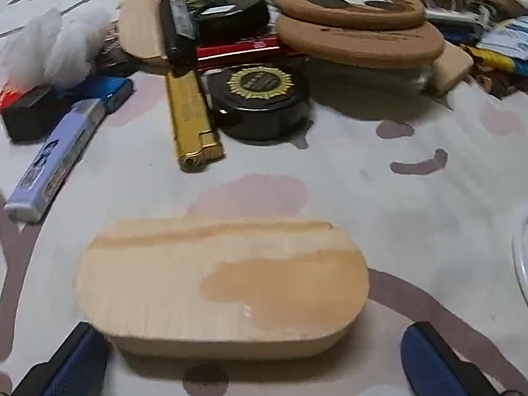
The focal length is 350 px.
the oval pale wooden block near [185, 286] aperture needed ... 4.0 centimetres
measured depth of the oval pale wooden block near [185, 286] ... 9.4 centimetres
